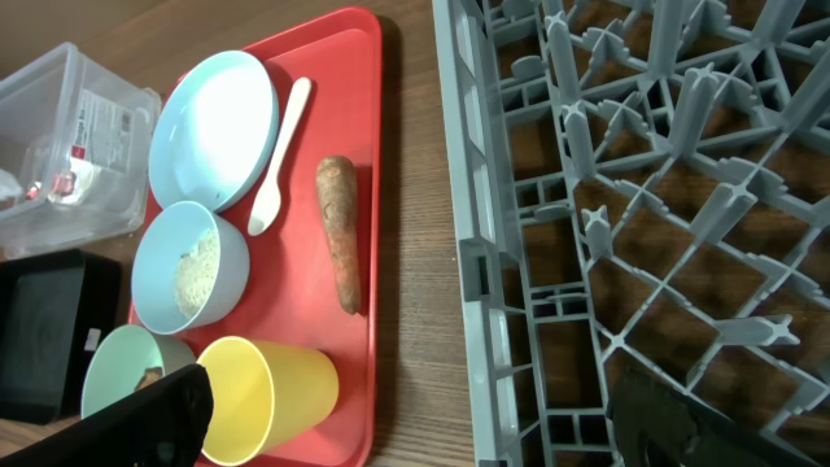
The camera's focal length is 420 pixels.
[request] Please estimate how far the pale blue plate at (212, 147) lies ahead of the gripper tips along its pointing axis. No need to be exact.
[reply] 38 cm or so.
[request] In the tool frame, what's the up-or-down component of the offset to the large grey pegged plastic rack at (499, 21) from the tool axis? No need to be exact.
[reply] Offset is 8 cm up.
[request] Robot, how far forward along the gripper's pointing direction is the large grey pegged plastic rack from your fingertips? No need to be exact.
[reply] That'd be 28 cm.
[request] I'm aiming for the small light blue bowl at (186, 221): left or right from here?
[reply] Left, I think.
[request] Relative to the gripper, is the pale blue plate on the left?
[reply] Yes.
[request] How much lateral travel brings the tool tip in line with the white spoon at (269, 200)? No need to be exact.
[reply] Roughly 13 cm left for the white spoon.
